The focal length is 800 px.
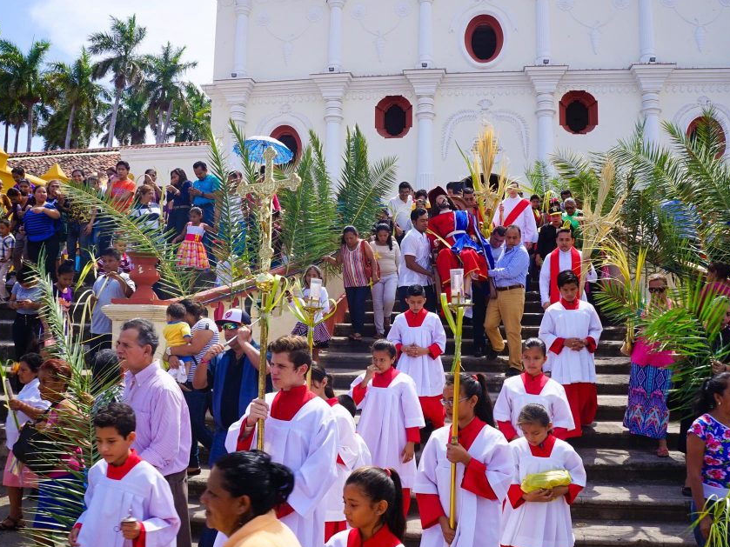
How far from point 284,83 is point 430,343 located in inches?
787

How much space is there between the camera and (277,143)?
10.8 m

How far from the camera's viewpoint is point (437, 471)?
18.4 ft

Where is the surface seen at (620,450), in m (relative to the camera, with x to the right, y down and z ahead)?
(2.73, 1.89, 8.49)

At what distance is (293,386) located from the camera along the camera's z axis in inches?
209

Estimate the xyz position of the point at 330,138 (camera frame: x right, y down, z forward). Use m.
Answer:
(-1.16, -4.50, 26.84)

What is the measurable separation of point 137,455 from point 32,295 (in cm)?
587

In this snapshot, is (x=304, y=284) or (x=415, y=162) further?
(x=415, y=162)

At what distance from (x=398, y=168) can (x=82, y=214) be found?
15471 mm

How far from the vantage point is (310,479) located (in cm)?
503

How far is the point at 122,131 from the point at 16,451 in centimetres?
4891

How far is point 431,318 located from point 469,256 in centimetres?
221

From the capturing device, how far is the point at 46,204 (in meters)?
12.9

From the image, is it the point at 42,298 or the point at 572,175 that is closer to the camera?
the point at 42,298

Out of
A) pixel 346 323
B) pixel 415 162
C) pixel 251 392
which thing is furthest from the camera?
pixel 415 162

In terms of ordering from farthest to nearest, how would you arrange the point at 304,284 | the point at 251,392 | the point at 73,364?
the point at 304,284
the point at 251,392
the point at 73,364

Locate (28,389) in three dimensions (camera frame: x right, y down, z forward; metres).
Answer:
(-2.94, 1.01, 7.03)

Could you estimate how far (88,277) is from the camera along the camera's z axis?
1287 cm

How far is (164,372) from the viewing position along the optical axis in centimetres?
555

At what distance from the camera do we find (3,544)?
23.1ft

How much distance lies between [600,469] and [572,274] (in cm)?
229

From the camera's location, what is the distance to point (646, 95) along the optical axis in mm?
25645
